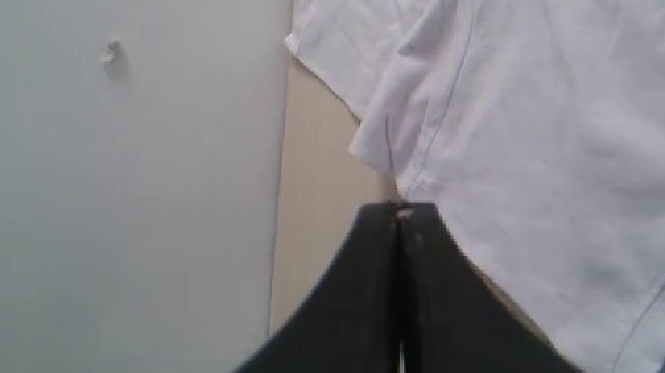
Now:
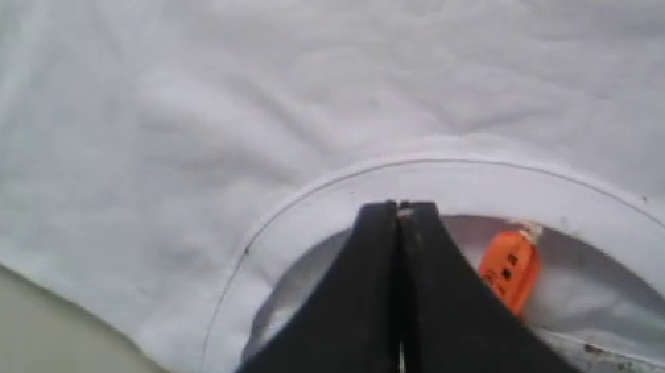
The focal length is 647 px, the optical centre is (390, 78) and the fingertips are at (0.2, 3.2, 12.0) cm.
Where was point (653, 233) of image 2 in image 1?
out of view
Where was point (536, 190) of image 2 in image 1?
out of view
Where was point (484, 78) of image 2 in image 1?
out of view
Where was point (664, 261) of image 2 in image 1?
out of view
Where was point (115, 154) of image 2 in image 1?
[557, 171]
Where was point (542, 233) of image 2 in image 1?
out of view
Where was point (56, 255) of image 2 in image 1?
[497, 248]
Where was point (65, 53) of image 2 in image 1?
[528, 82]
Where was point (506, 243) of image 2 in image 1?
out of view
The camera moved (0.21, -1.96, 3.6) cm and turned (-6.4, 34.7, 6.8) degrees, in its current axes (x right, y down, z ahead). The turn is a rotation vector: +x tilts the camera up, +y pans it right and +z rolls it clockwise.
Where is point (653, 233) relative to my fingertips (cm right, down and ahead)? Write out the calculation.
Same point in image 1: out of view, so can't triangulate
Depth by eye: about 20.1 cm
Right of the camera = (x - centre x) * depth / focal length = (653 - 390) * 20.1 / 647 = 8.2 cm
Down from the camera = (y - centre y) * depth / focal length = (233 - 78) * 20.1 / 647 = 4.8 cm
From the fingertips = (right, down, depth) - fingertips = (8.2, 4.8, 20.1) - (0.2, 3.2, 12.0) = (8.0, 1.6, 8.1) cm
Would the fingertips close on that exact spot? no
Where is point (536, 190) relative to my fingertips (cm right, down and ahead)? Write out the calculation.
Same point in image 1: out of view, so can't triangulate
Depth by eye: about 20.7 cm
Right of the camera = (x - centre x) * depth / focal length = (536 - 390) * 20.7 / 647 = 4.7 cm
Down from the camera = (y - centre y) * depth / focal length = (190 - 78) * 20.7 / 647 = 3.6 cm
From the fingertips = (right, down, depth) - fingertips = (4.7, 3.6, 20.7) - (0.2, 3.2, 12.0) = (4.5, 0.4, 8.7) cm
Would the fingertips close on that exact spot? no
